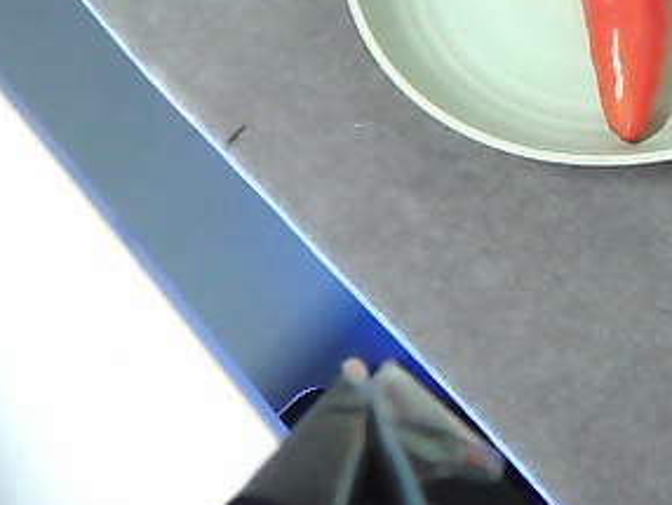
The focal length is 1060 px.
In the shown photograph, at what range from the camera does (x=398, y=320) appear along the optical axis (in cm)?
35.4

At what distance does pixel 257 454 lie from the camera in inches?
14.33

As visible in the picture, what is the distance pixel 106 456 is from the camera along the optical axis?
382mm

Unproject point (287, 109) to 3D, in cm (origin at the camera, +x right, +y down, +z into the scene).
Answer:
(-1.8, -5.3, 39.1)

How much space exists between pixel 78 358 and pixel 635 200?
207 mm

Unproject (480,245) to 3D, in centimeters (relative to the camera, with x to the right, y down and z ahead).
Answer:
(4.8, -0.2, 35.1)

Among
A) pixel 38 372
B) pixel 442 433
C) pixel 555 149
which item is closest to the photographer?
pixel 442 433

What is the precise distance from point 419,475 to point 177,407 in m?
0.28

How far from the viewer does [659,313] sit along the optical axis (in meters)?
0.33

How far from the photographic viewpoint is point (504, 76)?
0.36 m

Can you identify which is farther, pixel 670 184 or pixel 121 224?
pixel 121 224

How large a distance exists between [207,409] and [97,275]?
0.07 metres

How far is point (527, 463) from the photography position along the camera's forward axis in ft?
1.07

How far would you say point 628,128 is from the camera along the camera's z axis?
0.33 metres

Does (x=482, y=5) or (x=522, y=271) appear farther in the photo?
(x=482, y=5)

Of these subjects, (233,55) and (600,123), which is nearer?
(600,123)

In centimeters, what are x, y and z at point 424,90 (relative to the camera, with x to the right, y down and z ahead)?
(3.0, -5.5, 35.4)

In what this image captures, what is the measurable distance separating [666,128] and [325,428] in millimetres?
254

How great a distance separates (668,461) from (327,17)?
0.655 ft

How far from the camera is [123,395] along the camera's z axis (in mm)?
386

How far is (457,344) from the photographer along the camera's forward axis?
13.56 inches

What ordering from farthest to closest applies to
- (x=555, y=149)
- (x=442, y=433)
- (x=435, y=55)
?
(x=435, y=55) → (x=555, y=149) → (x=442, y=433)

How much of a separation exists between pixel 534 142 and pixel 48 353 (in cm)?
19.6
